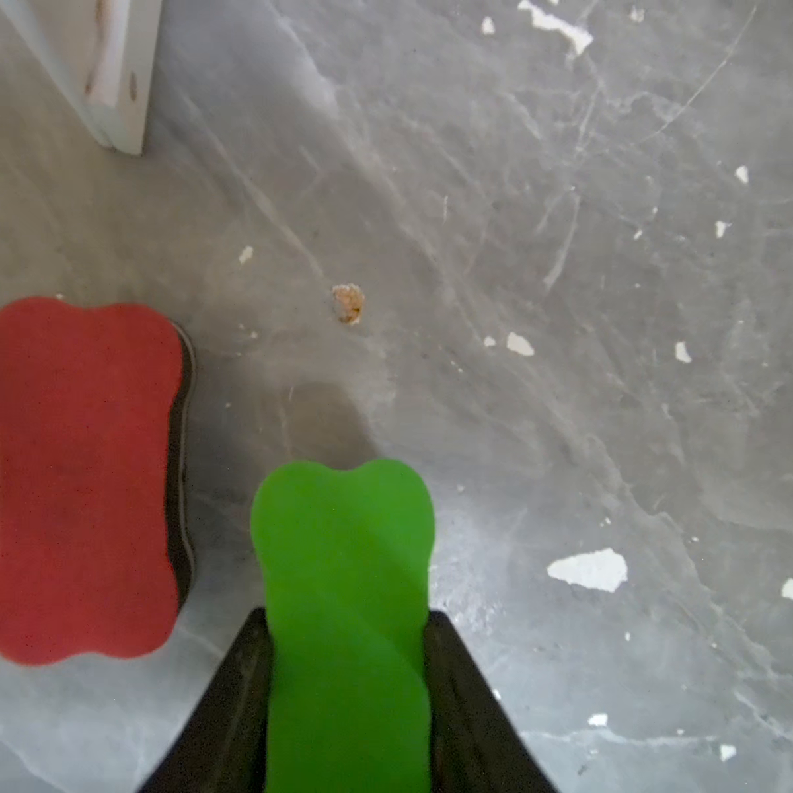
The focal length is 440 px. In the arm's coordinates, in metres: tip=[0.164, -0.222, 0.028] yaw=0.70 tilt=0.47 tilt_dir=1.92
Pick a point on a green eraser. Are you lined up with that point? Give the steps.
Green eraser: pixel (344, 549)
Where the gripper would land: (340, 634)
Error right in the image ≈ -0.001 m
Error up in the image ≈ 0.020 m
Image right, in the arm's axes = (cos(yaw), sin(yaw)) = (cos(0.70), sin(0.70)) = (0.765, 0.644)
Image up, in the arm's axes = (-sin(yaw), cos(yaw)) = (-0.644, 0.765)
Move = error right * image right + error up * image up = -0.001 * (0.765, 0.644) + 0.020 * (-0.644, 0.765) = (-0.014, 0.015) m
Goal = tip + move = (0.164, -0.222) + (-0.014, 0.015) = (0.150, -0.207) m
Distance to move = sqrt((-0.014)^2 + 0.015^2) = 0.021 m
Lined up (within 0.02 m)? 0.021 >= 0.02, so no
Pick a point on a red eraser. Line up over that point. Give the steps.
Red eraser: pixel (83, 481)
Where the gripper would land: (340, 634)
Error right in the image ≈ -0.054 m
Error up in the image ≈ 0.031 m
Image right, in the arm's axes = (cos(yaw), sin(yaw)) = (cos(0.70), sin(0.70)) = (0.765, 0.644)
Image up, in the arm's axes = (-sin(yaw), cos(yaw)) = (-0.644, 0.765)
Move = error right * image right + error up * image up = -0.054 * (0.765, 0.644) + 0.031 * (-0.644, 0.765) = (-0.061, -0.011) m
Goal = tip + move = (0.164, -0.222) + (-0.061, -0.011) = (0.103, -0.233) m
Distance to move = sqrt((-0.061)^2 + (-0.011)^2) = 0.062 m
Lined up to begin with (within 0.02 m)? 0.062 >= 0.02, so no
